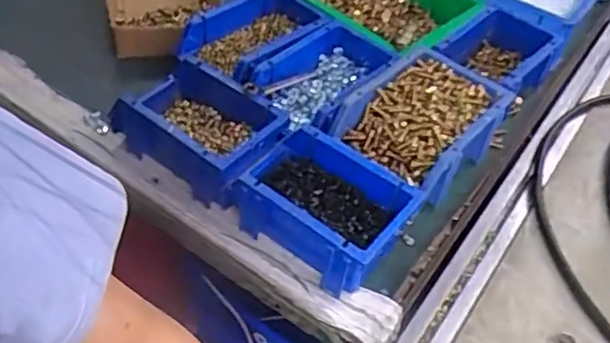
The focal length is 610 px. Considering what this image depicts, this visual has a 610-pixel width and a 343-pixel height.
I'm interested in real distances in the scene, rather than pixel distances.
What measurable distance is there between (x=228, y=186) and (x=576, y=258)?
36.5cm

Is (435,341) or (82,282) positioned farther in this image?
(435,341)

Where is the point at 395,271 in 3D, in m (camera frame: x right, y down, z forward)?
(0.085, 0.093, 0.571)

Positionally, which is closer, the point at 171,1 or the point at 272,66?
the point at 272,66

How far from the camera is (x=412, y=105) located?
626mm

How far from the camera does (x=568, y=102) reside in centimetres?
79.1

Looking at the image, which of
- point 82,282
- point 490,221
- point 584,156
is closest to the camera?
point 82,282

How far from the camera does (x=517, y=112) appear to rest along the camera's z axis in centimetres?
74.5

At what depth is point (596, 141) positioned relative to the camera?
746mm

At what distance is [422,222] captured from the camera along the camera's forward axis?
60.4 centimetres

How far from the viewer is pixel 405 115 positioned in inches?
24.28

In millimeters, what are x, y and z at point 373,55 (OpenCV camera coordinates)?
(79, -134, 706)

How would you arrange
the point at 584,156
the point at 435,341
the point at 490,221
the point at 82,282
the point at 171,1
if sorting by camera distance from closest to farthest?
the point at 82,282 < the point at 435,341 < the point at 490,221 < the point at 584,156 < the point at 171,1

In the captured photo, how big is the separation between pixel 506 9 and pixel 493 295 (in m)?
0.373

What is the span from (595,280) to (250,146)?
1.206 ft

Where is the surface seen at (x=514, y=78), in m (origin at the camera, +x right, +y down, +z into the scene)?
(0.229, -0.101, 0.667)

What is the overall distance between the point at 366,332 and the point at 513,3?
0.475m

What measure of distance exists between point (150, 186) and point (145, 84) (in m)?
0.175

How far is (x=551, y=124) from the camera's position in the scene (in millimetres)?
755

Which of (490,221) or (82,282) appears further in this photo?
(490,221)

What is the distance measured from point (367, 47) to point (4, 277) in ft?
1.685

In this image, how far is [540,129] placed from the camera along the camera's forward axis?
0.737 meters

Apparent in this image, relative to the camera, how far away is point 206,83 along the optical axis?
0.651 m
